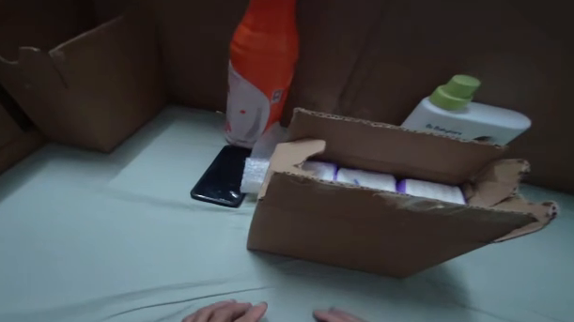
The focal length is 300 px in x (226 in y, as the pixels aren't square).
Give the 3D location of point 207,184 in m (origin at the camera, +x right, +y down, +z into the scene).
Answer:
(-0.121, 0.045, 0.442)

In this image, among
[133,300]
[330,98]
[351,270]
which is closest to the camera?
[133,300]

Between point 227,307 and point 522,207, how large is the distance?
0.295m

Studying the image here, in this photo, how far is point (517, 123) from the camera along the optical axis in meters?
0.463

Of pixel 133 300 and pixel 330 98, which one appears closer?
pixel 133 300

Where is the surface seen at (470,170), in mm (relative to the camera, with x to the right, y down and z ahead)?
(191, 17, 350)

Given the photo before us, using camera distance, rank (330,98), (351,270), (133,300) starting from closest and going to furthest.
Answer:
1. (133,300)
2. (351,270)
3. (330,98)

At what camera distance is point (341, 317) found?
0.292 metres

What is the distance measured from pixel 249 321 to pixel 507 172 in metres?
0.304

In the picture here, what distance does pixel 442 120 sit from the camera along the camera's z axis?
459 mm

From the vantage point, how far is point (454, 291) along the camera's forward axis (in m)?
0.376

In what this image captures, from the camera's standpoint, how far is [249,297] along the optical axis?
0.999ft

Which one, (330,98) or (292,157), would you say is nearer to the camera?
(292,157)

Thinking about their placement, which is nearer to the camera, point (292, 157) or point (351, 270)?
point (292, 157)

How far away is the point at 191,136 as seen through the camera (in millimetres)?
546

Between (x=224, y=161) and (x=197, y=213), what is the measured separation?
131 mm

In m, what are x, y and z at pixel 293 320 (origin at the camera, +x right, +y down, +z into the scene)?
(0.010, 0.232, 0.292)

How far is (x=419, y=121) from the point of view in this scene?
18.49 inches

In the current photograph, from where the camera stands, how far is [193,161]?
1.593 feet

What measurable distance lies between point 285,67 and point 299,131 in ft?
0.537

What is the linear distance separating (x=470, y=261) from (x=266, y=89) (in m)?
0.426

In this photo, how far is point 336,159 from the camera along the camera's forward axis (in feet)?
1.152

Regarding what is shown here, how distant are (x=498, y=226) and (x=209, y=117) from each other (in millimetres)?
512
